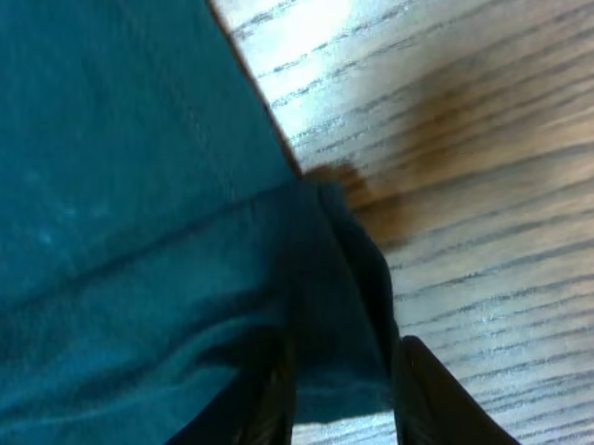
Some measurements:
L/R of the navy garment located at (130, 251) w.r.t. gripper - Left.
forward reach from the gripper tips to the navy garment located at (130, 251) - 4 centimeters.
